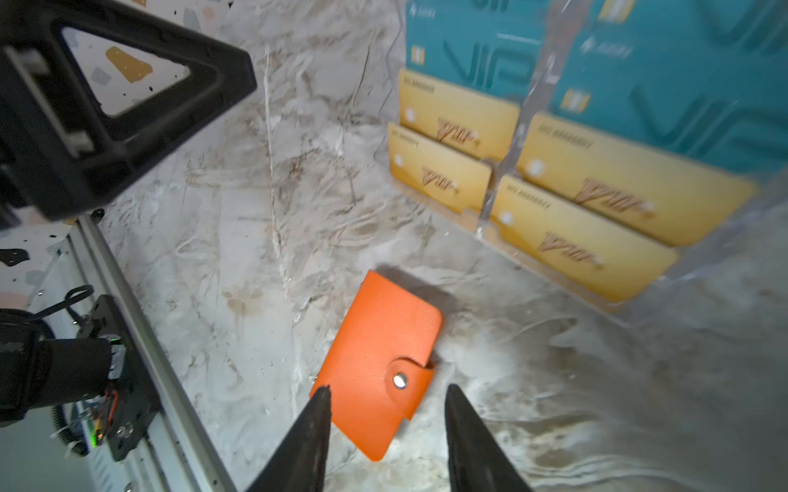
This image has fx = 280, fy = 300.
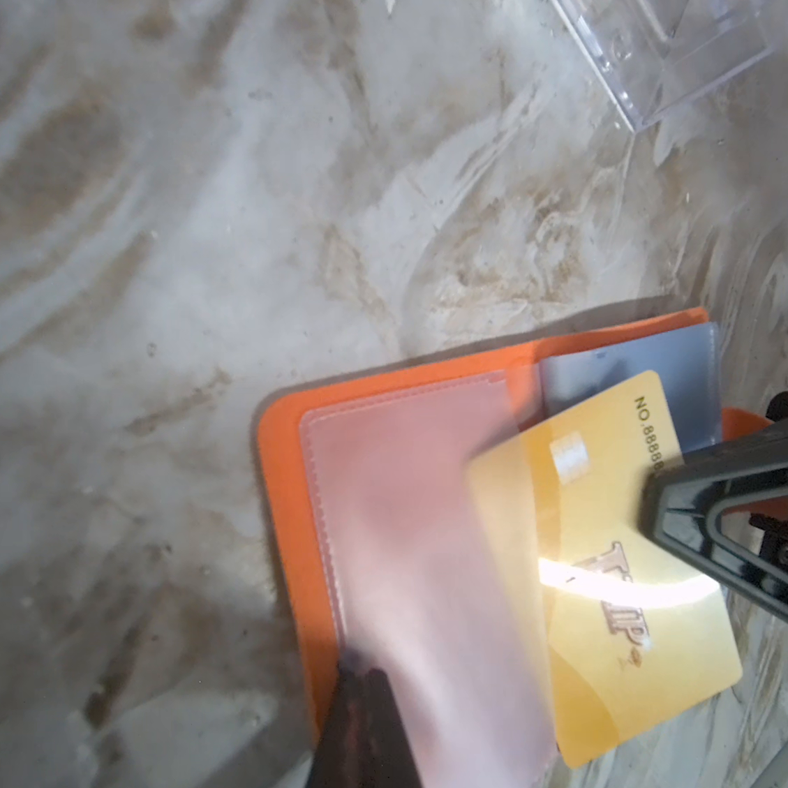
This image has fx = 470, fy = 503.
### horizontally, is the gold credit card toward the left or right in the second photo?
right

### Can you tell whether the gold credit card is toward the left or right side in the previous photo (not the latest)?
right

